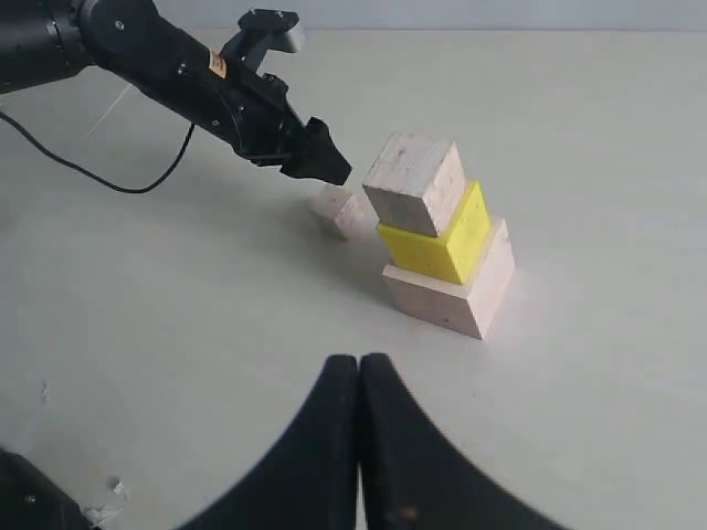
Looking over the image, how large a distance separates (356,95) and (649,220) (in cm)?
39.6

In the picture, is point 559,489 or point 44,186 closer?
point 559,489

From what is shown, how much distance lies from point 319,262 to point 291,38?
23.5 centimetres

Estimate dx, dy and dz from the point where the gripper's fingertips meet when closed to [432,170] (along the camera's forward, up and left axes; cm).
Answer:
(23.9, 8.1, -5.2)

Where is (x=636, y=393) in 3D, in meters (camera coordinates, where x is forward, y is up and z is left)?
(0.419, -0.116, -0.218)

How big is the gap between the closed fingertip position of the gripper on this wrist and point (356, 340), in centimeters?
41.2

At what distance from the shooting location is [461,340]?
0.491 meters

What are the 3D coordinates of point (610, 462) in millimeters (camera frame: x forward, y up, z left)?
(400, -160, -188)

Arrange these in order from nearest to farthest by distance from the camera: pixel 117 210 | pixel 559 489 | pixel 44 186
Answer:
pixel 559 489 → pixel 117 210 → pixel 44 186

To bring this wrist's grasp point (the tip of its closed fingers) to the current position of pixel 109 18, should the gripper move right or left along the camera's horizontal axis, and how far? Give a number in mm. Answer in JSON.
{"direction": "left", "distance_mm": 162}

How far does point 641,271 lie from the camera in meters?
0.470

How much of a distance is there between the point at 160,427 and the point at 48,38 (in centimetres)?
37.2

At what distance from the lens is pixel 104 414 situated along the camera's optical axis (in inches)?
22.95

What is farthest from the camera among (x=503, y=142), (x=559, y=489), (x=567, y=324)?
(x=503, y=142)

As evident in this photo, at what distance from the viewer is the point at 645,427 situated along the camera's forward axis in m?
0.405

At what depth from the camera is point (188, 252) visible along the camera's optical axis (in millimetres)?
676

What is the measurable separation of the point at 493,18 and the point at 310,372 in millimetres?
497

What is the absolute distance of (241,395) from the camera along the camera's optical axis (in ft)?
1.763

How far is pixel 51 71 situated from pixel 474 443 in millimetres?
417

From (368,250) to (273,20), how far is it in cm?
24.4

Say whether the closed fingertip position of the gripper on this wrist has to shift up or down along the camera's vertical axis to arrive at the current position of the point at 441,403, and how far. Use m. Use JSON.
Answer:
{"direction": "down", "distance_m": 0.104}

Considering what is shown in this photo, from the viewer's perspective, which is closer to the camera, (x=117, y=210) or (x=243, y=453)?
(x=243, y=453)

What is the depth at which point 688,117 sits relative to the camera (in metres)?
0.538

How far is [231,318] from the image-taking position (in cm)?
59.6

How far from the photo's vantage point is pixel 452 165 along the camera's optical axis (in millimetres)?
373

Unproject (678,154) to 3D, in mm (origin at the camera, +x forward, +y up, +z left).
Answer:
(519, 83, -309)

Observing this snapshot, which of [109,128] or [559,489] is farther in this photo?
[109,128]
